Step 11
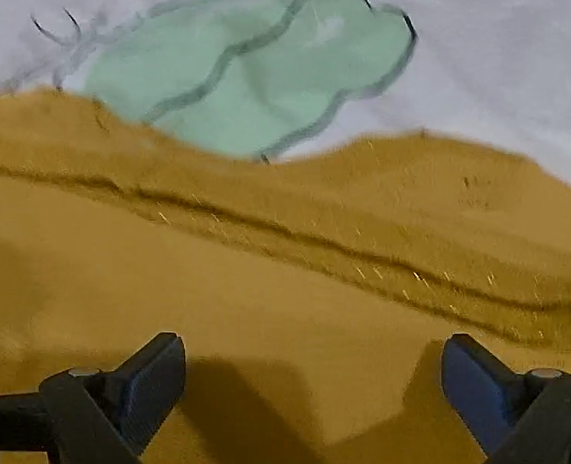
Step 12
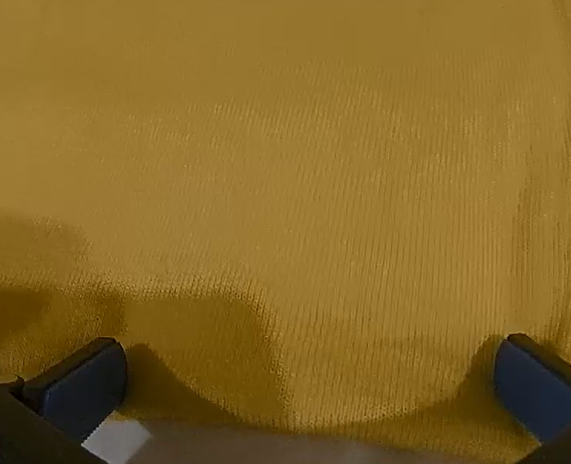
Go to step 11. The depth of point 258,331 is 16.9 centimeters.
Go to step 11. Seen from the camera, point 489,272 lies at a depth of 16.6 centimeters.
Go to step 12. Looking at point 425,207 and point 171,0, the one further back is point 171,0.
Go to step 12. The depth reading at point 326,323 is 13.6 centimeters.
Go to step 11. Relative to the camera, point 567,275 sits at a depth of 15.8 centimeters.
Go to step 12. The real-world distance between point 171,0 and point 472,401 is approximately 19.6 centimeters.
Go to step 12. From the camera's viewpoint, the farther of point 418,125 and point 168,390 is point 418,125.
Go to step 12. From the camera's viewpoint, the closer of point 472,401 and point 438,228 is point 472,401.
